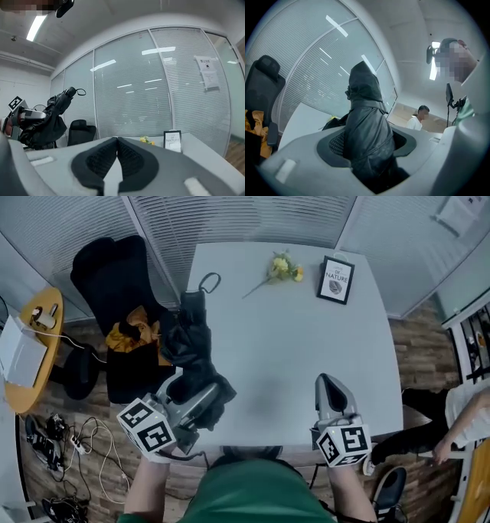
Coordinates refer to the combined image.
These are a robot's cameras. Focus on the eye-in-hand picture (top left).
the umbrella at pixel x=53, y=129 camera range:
157 millimetres
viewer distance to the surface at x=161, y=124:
800 millimetres
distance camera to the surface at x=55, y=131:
163 millimetres
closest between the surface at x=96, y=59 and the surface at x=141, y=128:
the surface at x=141, y=128
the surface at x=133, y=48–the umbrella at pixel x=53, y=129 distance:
1307 millimetres
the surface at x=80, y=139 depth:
902 millimetres
